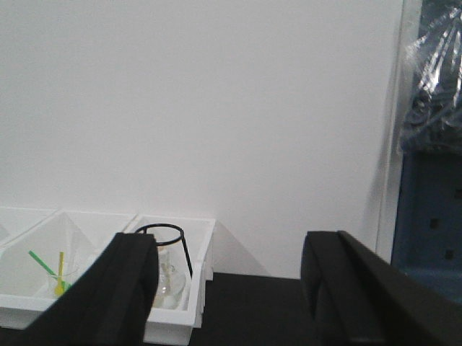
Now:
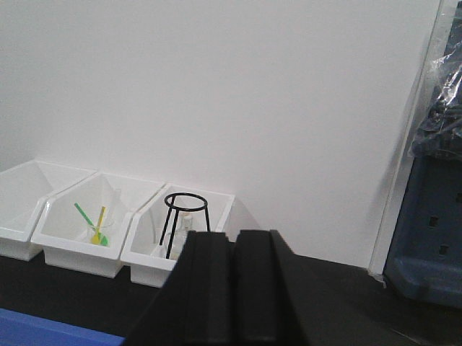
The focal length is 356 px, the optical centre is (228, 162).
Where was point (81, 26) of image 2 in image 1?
[24, 53]
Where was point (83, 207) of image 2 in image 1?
[42, 254]
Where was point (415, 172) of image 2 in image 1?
[407, 171]
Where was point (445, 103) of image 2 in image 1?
[429, 90]
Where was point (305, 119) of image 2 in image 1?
[281, 127]
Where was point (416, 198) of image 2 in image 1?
[412, 200]
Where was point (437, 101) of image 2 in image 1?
[420, 88]
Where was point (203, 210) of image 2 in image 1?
[180, 242]
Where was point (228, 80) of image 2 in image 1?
[192, 94]
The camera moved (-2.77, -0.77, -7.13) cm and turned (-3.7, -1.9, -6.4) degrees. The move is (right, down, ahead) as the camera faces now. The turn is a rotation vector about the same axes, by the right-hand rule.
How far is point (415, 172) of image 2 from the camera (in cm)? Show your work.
In image 1: (407, 171)
Lens distortion: small
Corrected for the turn = (407, 171) rotated by (3.7, 1.9, 6.4) degrees = (421, 169)
Shift in x = 421 − 415 = 6 px, too small to triangulate
Depth by eye ≈ 68.9 cm
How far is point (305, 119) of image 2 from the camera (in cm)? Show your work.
In image 1: (281, 127)
Lens distortion: small
Corrected for the turn = (281, 127) rotated by (3.7, 1.9, 6.4) degrees = (299, 110)
Shift in y = 110 − 119 = -9 px, too small to triangulate
Depth by eye ≈ 72.0 cm
